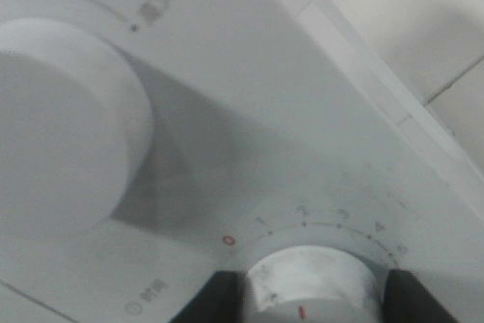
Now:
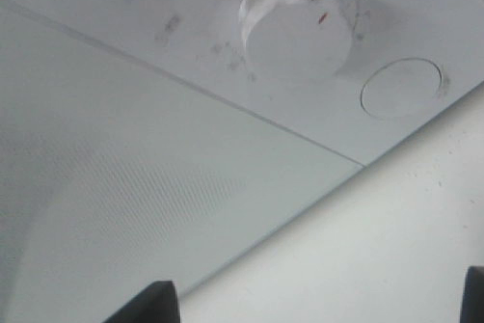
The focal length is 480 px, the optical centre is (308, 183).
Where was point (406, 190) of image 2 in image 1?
out of view
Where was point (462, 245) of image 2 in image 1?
out of view
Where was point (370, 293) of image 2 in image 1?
out of view
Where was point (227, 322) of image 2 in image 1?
out of view
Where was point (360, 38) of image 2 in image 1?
hidden
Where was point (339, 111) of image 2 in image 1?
out of view
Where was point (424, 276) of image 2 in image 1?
out of view
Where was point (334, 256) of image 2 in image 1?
out of view
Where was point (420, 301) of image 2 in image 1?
out of view
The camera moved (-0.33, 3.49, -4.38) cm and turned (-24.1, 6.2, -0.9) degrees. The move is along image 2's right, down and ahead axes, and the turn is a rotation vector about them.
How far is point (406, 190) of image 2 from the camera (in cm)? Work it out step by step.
In image 1: out of view, so can't triangulate
Depth by eye: about 24.3 cm
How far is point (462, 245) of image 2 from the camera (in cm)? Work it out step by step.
In image 1: out of view, so can't triangulate
Depth by eye: about 21.1 cm
